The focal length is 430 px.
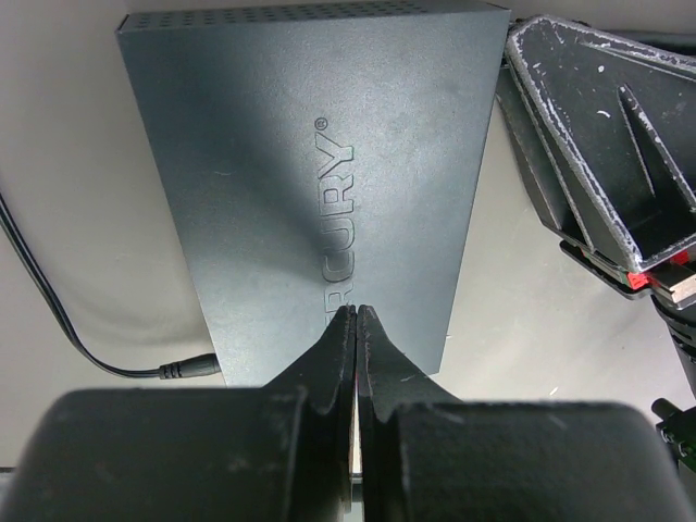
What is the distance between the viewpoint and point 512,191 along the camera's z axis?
0.19 metres

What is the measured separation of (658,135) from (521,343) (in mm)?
170

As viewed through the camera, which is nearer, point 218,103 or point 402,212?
point 218,103

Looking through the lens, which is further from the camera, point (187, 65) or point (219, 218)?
point (219, 218)

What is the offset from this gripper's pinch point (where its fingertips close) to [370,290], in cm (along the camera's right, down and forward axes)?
(0.5, -0.8, 1.2)

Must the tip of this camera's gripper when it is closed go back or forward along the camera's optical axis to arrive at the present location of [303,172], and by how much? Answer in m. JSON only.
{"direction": "back", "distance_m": 0.024}

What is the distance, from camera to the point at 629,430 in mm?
32

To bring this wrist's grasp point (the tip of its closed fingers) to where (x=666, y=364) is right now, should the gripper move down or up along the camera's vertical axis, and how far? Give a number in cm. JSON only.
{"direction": "down", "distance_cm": 6.8}

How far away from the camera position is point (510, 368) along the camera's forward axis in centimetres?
28.3

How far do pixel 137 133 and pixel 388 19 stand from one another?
0.08 metres

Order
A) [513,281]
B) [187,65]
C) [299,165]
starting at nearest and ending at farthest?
[187,65] < [299,165] < [513,281]

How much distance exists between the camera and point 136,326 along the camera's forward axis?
0.17 metres

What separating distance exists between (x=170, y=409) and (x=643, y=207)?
14.7 centimetres

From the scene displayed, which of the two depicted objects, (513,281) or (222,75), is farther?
(513,281)

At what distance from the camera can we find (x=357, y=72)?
111 millimetres

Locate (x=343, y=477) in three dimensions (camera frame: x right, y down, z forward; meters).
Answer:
(-0.002, 0.034, 0.066)

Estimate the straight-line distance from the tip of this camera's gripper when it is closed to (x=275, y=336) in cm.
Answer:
3.6

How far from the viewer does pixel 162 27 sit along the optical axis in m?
0.10

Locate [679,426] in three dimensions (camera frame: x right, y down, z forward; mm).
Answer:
(164, 83, 212)

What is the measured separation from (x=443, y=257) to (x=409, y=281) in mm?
16

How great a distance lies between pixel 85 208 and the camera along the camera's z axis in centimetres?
13.8

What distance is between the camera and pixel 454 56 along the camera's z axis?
11.5cm

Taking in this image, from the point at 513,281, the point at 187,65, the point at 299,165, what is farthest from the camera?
the point at 513,281

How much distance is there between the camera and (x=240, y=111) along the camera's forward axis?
0.362 feet

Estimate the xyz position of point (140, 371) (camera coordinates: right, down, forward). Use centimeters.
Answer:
(-9.0, 4.6, 17.9)

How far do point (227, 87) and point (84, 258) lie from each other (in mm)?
87

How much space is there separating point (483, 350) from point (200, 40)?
225mm
